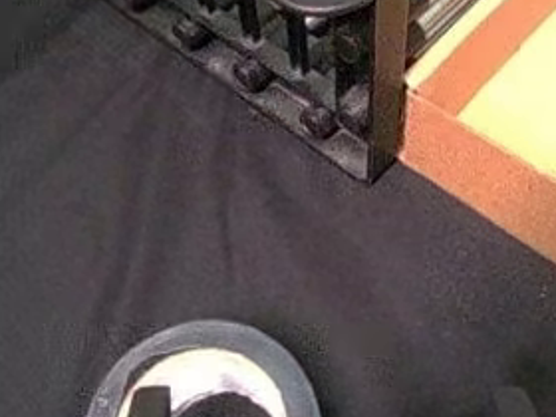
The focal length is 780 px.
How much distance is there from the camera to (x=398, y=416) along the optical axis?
21.4 cm

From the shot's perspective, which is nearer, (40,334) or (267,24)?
(40,334)

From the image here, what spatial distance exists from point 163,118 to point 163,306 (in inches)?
2.88

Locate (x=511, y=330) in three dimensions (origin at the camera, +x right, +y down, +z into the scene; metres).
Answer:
(0.067, 0.035, 0.223)

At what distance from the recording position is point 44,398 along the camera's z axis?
227 mm

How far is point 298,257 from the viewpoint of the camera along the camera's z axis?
242mm

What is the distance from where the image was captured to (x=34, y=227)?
25.8 cm

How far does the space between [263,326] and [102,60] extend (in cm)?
12.7

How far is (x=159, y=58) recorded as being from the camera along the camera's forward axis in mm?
293

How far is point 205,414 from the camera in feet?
0.720

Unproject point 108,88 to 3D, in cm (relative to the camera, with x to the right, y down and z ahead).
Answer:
(-6.2, -4.4, 28.7)

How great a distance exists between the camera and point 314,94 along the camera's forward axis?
0.250m

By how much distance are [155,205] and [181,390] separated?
7.0cm

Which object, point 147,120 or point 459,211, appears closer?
point 459,211

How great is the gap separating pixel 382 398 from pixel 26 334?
4.22 inches

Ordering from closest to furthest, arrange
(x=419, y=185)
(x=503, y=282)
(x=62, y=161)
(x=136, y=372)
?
(x=136, y=372) → (x=503, y=282) → (x=419, y=185) → (x=62, y=161)

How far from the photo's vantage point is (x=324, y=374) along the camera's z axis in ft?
0.729

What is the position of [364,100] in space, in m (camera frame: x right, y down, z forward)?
(0.026, -0.032, 0.230)

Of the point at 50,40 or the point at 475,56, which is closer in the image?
the point at 475,56

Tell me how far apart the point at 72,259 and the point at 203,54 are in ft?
0.291

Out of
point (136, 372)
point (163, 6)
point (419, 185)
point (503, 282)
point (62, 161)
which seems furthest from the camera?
point (163, 6)

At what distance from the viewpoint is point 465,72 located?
0.249 m

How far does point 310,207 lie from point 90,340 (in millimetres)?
79
